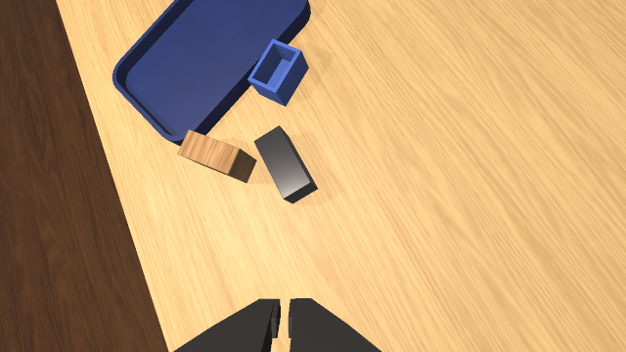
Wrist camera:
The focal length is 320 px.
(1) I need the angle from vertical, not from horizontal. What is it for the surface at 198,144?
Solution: 90°.
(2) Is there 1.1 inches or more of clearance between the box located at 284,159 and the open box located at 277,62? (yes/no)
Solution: Yes.
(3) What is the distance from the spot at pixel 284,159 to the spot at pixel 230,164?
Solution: 2.8 inches.
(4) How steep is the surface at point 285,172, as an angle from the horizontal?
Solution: 0°.
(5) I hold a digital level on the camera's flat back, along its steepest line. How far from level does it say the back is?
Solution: 19°.
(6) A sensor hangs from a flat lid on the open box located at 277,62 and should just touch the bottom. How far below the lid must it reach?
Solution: 1.6 inches.
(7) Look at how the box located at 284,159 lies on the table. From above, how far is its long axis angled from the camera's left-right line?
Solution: 61°.
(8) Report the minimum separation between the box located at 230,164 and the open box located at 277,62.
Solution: 3.6 inches.
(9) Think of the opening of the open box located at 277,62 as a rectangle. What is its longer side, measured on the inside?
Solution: 2.4 inches.
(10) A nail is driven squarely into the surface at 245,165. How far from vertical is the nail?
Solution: 90°.
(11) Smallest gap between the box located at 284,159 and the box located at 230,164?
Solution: 0.7 inches.
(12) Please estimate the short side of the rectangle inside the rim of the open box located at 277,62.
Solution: 1.6 inches.
